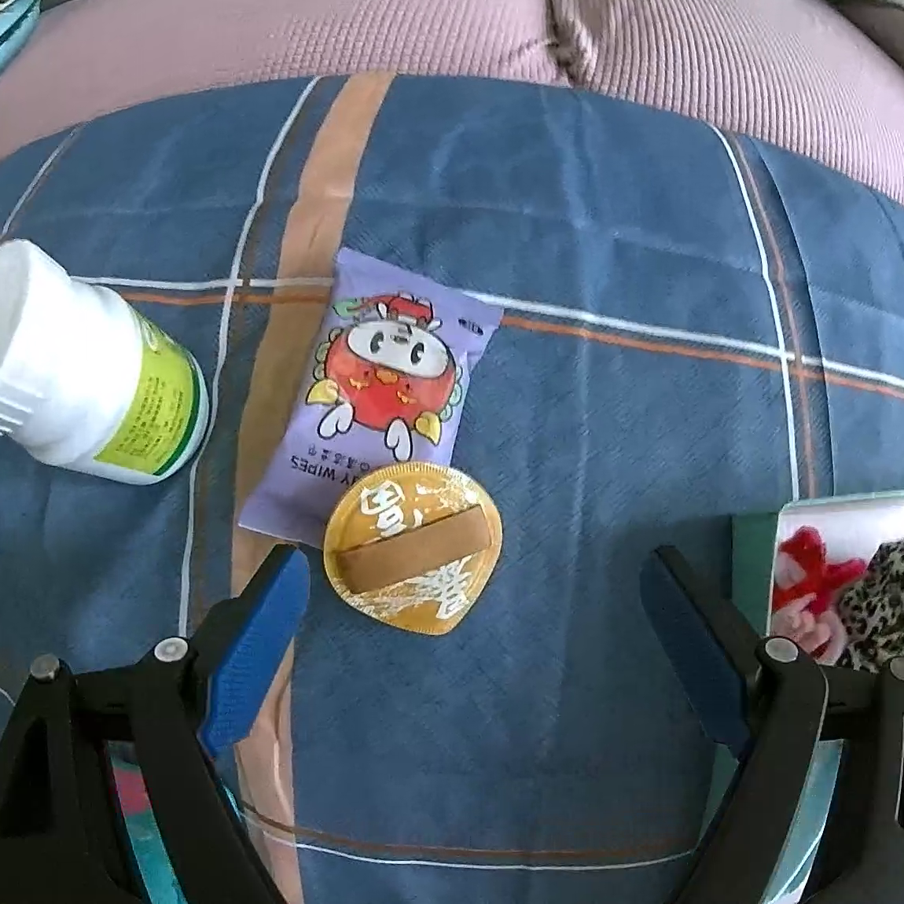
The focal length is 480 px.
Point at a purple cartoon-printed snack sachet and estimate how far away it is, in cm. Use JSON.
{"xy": [401, 341], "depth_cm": 15.0}
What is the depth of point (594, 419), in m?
0.167
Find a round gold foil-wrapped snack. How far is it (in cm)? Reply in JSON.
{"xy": [414, 536], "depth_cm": 12.9}
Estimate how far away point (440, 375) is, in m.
0.151
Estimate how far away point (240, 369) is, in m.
0.167
